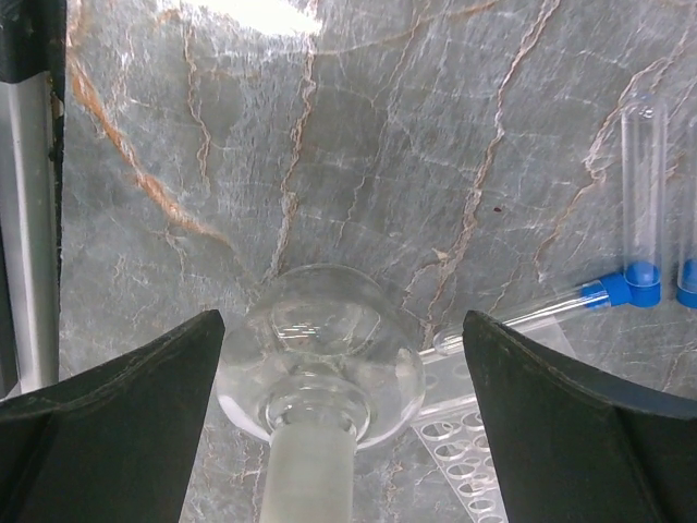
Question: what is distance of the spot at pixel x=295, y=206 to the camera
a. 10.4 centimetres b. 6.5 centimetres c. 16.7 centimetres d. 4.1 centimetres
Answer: c

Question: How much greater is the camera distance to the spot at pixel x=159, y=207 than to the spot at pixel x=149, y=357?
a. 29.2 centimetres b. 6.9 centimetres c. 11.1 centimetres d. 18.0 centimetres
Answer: b

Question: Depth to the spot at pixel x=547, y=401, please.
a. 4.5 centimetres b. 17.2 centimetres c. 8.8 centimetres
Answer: c

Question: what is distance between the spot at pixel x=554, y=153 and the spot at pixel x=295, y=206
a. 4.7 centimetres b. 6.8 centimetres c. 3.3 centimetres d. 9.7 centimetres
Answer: d

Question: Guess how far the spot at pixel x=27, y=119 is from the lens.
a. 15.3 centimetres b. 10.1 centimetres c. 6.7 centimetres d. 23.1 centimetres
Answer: a

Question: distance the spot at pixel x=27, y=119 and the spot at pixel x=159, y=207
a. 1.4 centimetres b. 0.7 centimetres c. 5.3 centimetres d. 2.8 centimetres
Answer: c

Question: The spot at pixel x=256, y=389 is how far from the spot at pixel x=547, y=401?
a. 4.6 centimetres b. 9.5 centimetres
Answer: b

